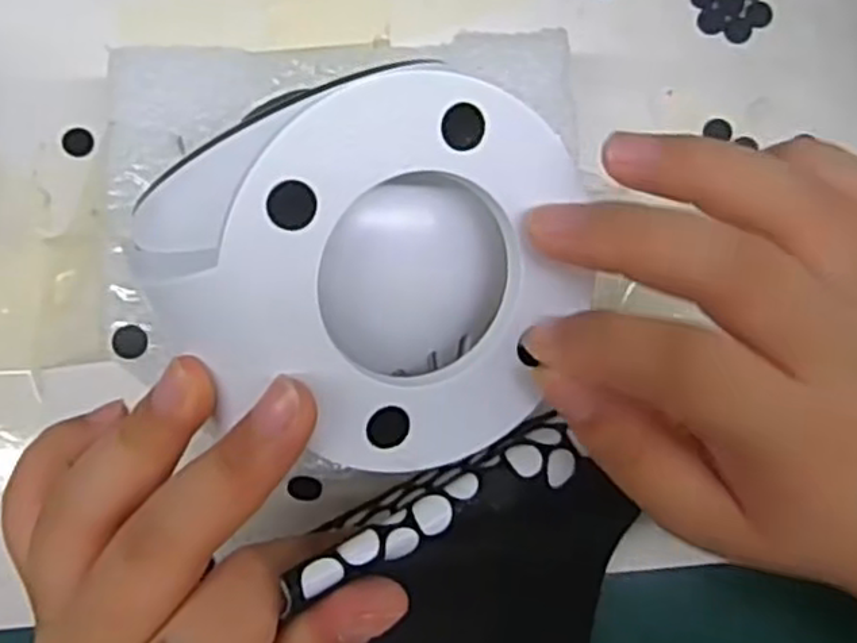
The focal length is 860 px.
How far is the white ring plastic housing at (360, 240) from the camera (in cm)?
20.5
